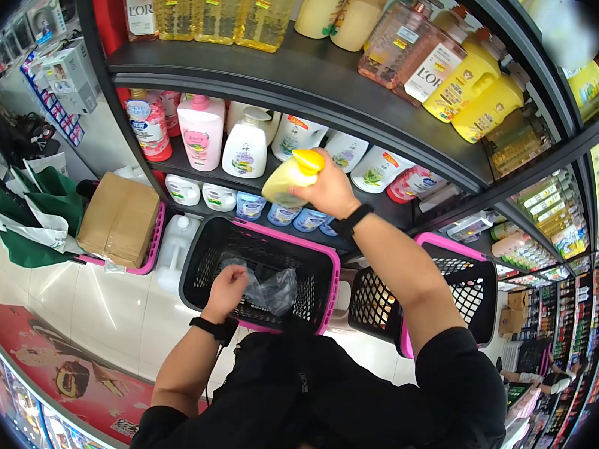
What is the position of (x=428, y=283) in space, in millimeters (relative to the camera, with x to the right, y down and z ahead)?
(201, 92, 311)

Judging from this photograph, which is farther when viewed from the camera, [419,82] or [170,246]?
[170,246]

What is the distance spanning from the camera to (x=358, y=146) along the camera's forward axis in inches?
21.95

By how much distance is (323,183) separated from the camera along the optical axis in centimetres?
39.8

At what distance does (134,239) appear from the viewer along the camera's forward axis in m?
0.65

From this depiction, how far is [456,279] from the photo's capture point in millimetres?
860

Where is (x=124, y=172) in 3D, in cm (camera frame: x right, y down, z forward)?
(-73.5, -21.7, 74.4)

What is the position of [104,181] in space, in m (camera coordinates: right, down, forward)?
(-0.727, -0.157, 0.620)

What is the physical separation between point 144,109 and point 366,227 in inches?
19.53

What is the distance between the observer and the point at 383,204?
0.73m

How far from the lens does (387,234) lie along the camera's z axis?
35.7 centimetres

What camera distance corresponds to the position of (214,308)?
40.7 centimetres

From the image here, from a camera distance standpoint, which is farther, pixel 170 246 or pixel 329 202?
pixel 170 246

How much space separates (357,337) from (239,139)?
1.99 m

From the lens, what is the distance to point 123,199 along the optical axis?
2.158ft

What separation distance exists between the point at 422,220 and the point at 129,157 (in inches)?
45.42

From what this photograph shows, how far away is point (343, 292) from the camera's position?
59.00 inches

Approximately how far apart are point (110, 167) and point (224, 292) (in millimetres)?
838

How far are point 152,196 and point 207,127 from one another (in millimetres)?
480

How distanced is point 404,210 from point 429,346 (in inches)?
22.39
